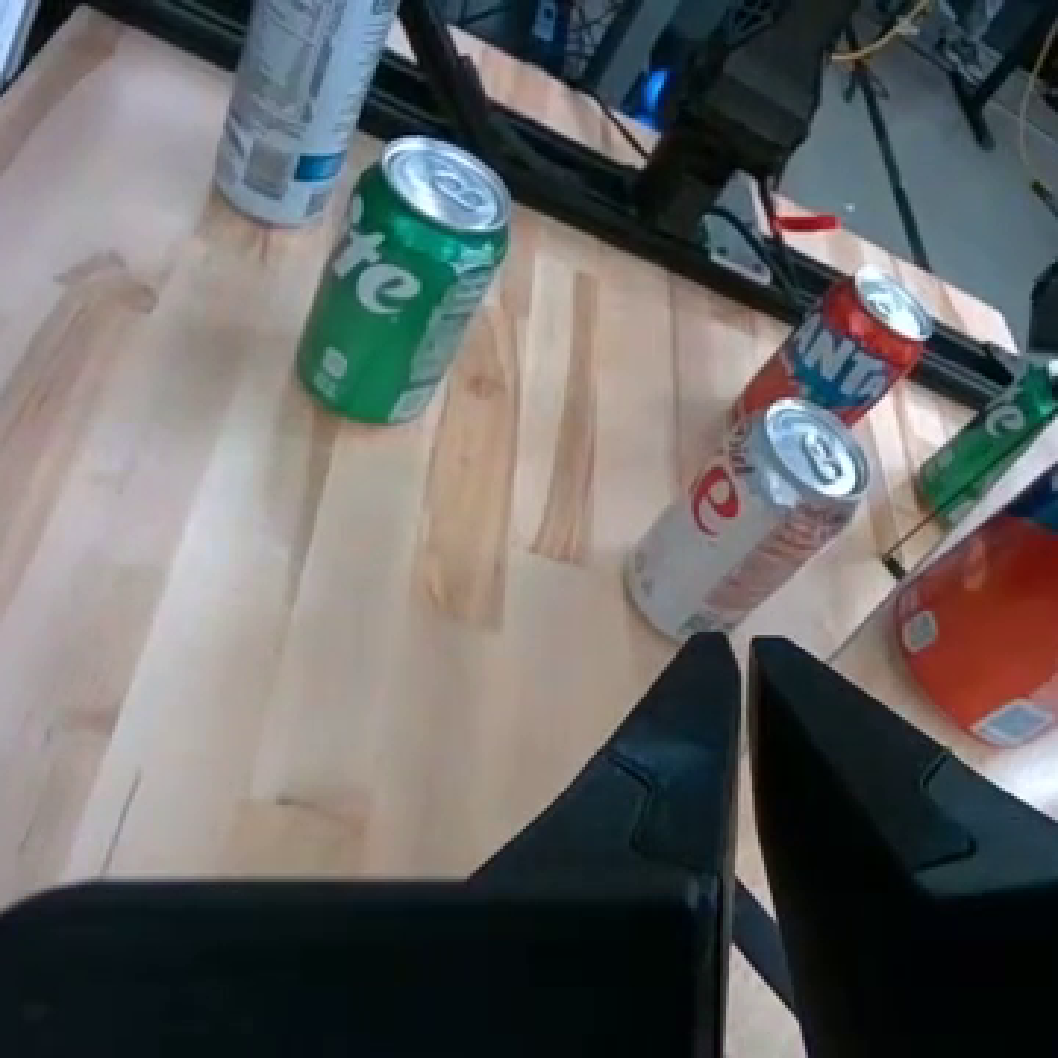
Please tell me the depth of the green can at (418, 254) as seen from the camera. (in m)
0.373 meters
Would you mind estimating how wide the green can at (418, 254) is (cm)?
5.9 centimeters
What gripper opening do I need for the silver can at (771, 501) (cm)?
6.0 centimeters
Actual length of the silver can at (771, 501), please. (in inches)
5.1 inches
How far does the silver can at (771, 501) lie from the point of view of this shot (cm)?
39.5 centimeters
